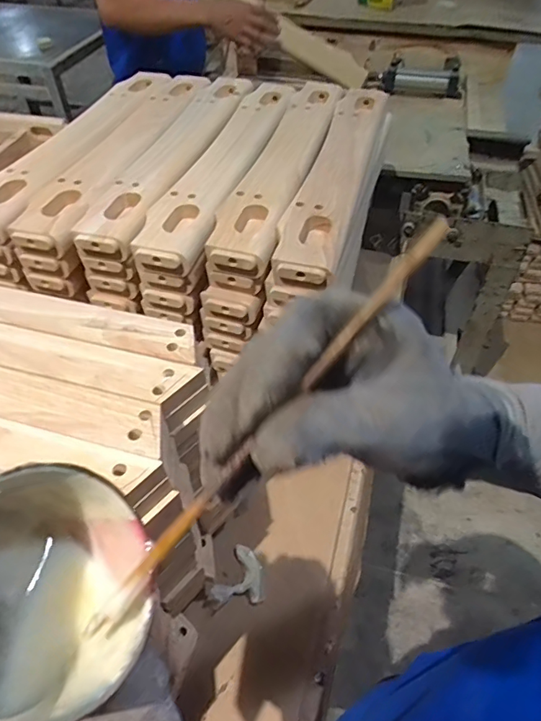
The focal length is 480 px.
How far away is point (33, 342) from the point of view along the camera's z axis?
419 mm

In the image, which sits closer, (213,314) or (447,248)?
(213,314)

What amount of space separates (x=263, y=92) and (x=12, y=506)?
75.0 centimetres

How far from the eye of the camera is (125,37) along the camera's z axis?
1.33m

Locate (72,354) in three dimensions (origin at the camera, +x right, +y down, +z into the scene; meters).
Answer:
(-0.168, -0.005, 0.410)

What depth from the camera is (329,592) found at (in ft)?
1.83

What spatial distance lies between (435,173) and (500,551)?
1.01 meters

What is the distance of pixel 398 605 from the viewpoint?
1262mm

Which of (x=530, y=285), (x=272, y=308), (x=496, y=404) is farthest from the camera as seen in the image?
(x=530, y=285)

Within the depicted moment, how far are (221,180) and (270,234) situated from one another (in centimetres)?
12.4

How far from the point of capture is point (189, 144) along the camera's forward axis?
0.65 m

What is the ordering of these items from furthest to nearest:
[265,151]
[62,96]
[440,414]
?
[62,96], [265,151], [440,414]

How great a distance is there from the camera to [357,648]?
3.940 ft

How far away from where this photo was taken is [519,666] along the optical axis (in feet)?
0.80

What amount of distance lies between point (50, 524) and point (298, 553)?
41.7cm

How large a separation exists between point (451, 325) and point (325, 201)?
3.976 feet

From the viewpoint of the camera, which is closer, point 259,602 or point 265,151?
point 259,602

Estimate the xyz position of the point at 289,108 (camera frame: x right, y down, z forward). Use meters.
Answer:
(0.029, -0.389, 0.743)

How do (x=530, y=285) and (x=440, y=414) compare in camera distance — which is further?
(x=530, y=285)

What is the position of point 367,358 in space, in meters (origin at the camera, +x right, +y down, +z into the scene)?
(0.036, -0.001, 0.178)

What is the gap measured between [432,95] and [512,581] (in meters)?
1.51

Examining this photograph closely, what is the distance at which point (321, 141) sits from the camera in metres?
0.66

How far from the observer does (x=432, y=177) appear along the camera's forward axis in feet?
3.12
